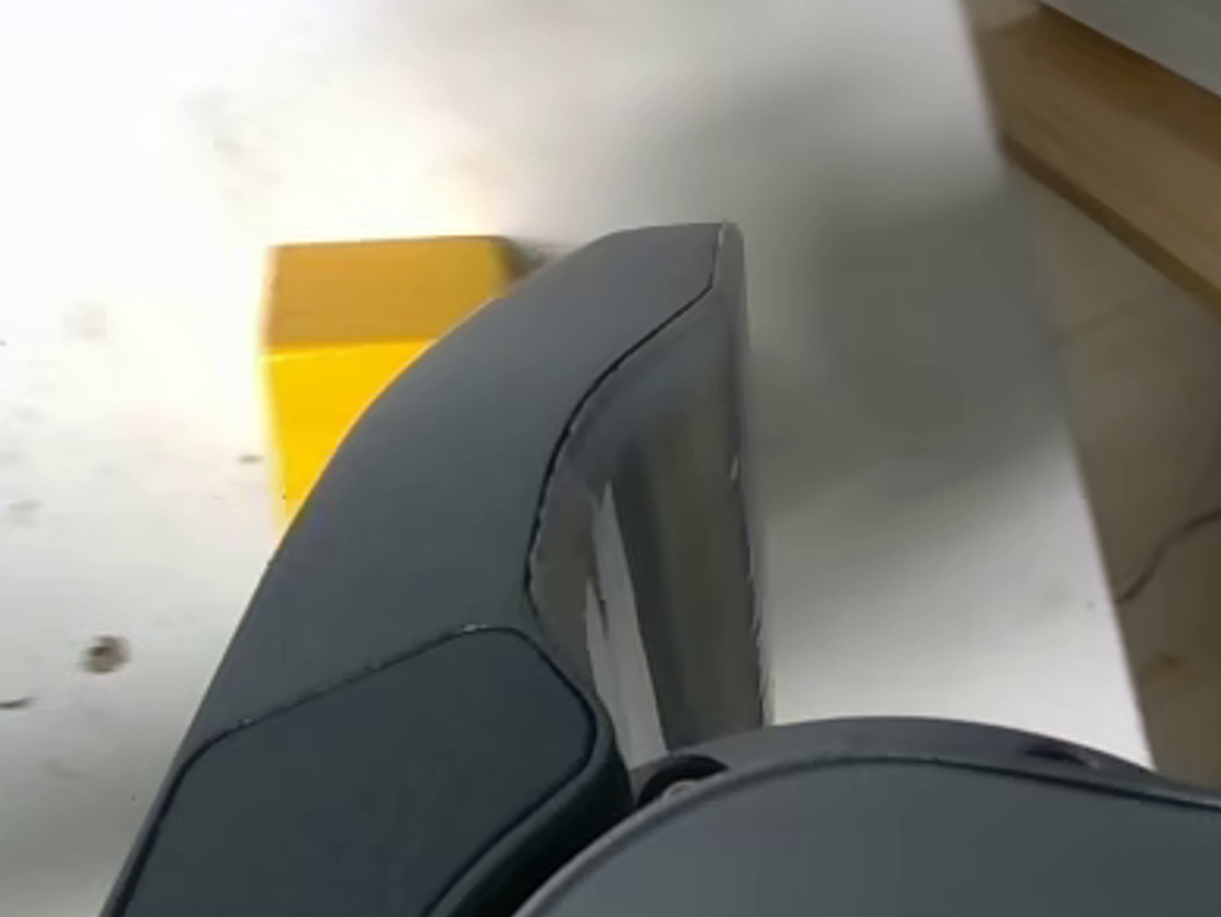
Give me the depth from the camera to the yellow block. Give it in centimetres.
19.8

